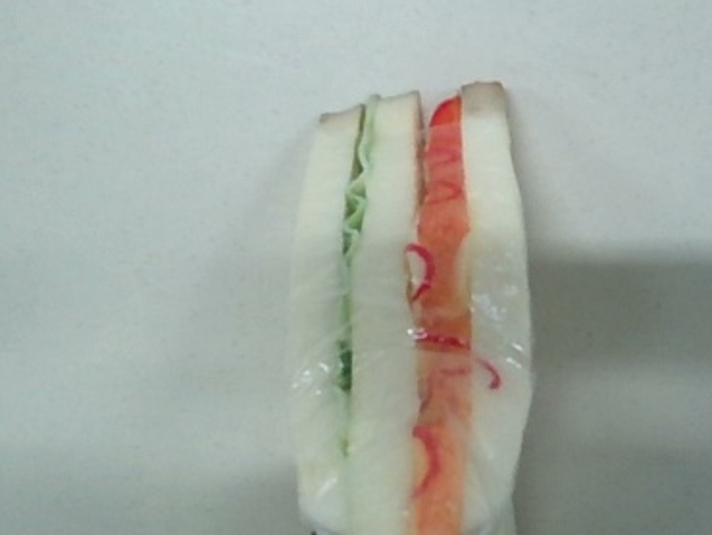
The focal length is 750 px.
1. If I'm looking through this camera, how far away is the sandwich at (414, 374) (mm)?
~137 mm
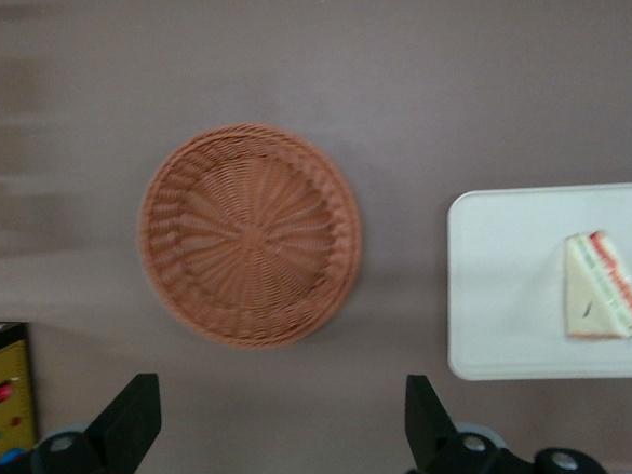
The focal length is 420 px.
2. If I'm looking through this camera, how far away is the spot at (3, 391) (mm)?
~587 mm
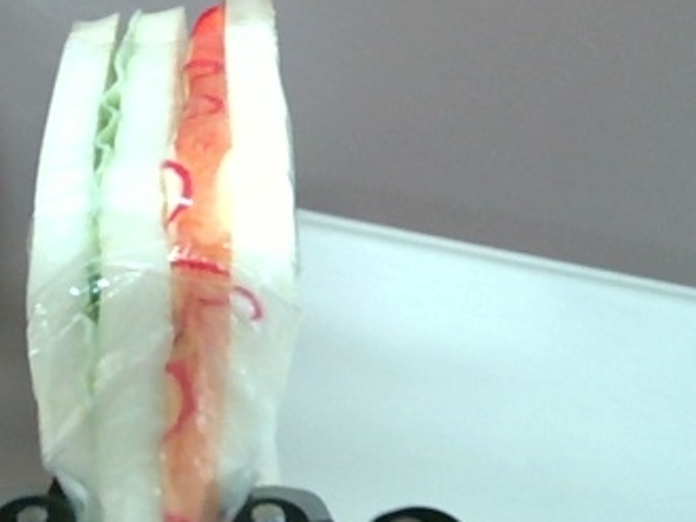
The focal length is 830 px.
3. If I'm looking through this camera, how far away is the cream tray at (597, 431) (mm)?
~480 mm
